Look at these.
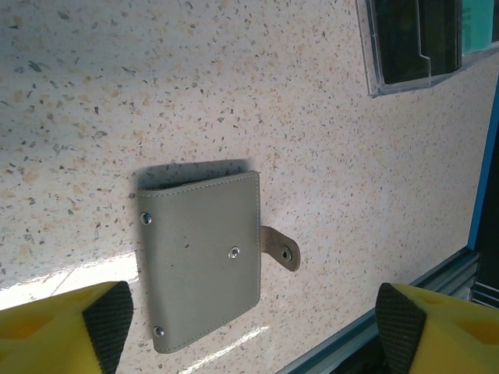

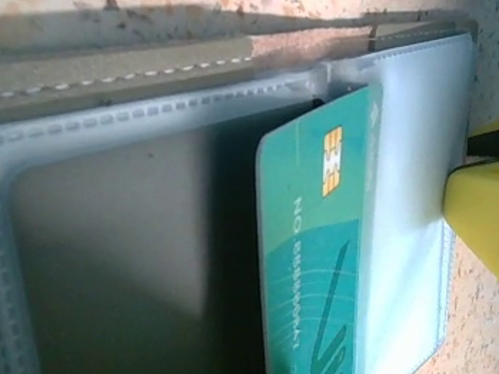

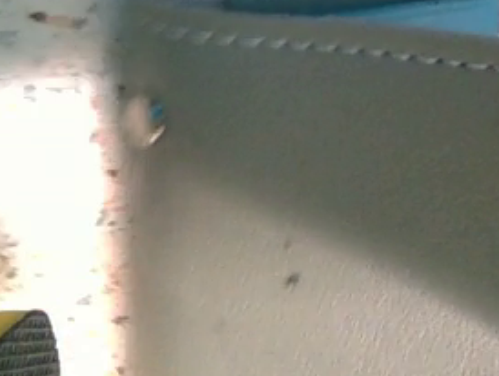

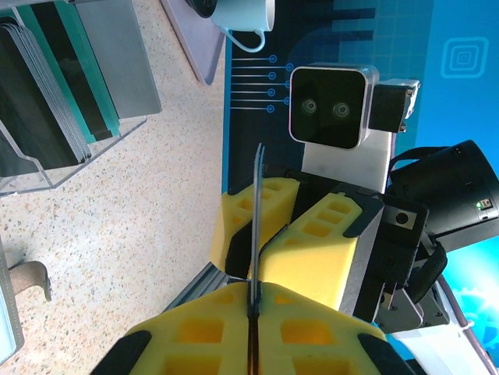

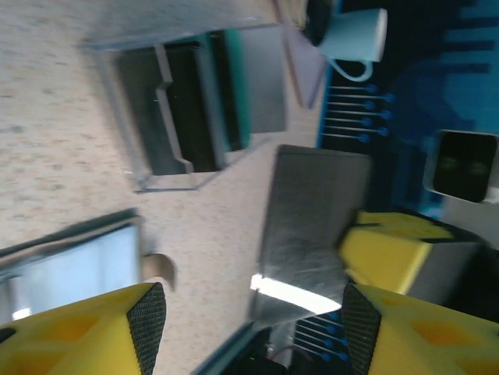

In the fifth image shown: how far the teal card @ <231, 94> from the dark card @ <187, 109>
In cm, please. Around 4.4 cm
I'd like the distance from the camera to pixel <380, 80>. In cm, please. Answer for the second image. Around 11.8 cm
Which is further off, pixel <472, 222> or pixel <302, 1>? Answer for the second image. Pixel <472, 222>
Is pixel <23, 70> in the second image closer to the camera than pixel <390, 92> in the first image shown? Yes
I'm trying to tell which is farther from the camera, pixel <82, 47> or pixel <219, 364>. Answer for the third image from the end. Pixel <219, 364>
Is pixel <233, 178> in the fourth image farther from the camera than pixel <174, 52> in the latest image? Yes
